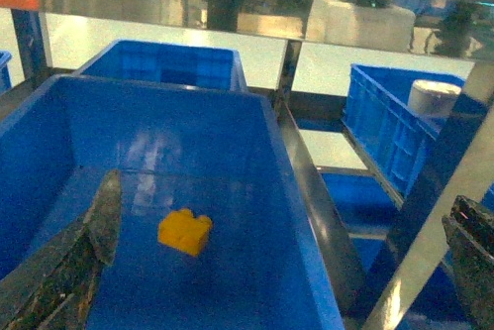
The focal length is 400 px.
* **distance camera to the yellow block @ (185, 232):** 55.6 centimetres.
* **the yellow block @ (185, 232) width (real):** 7.2 centimetres.
